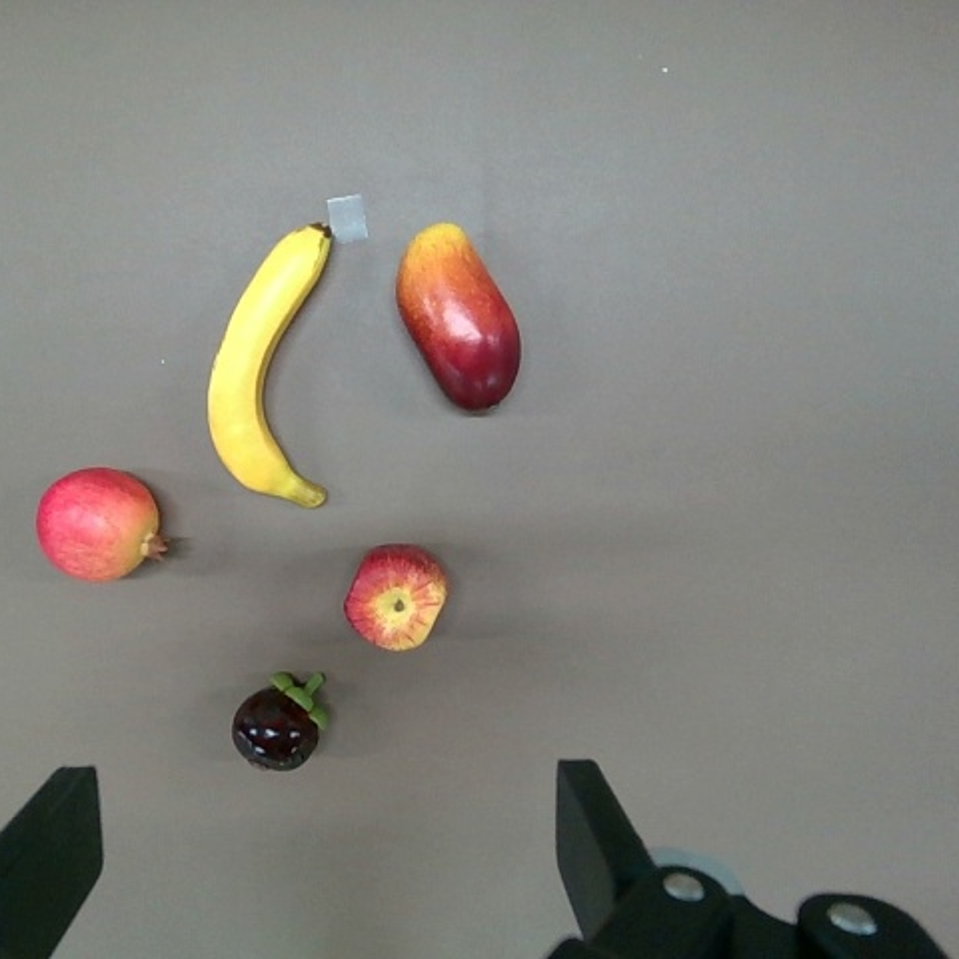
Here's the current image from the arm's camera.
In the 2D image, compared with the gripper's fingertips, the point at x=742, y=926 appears lower.
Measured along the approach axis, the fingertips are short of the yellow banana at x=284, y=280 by 35.4 cm.
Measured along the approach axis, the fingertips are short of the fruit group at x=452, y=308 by 32.8 cm.
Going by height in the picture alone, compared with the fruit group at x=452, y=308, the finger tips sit lower.
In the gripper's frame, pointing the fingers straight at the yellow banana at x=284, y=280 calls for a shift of 5.3 cm to the left and 16.6 cm up.
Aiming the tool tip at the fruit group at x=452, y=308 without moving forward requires 5.3 cm to the right and 14.5 cm up.
